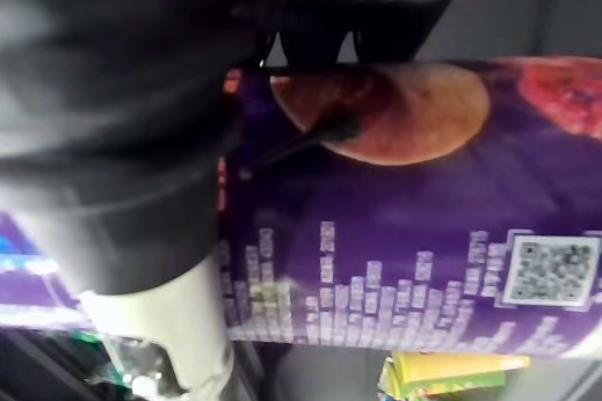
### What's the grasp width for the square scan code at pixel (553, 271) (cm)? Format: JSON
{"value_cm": 1.7}

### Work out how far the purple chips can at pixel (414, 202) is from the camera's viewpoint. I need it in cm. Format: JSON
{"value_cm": 7.4}

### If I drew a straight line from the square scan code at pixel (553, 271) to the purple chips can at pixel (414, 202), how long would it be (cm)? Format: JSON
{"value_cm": 3.2}

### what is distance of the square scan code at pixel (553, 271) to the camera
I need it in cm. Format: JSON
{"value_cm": 7.3}

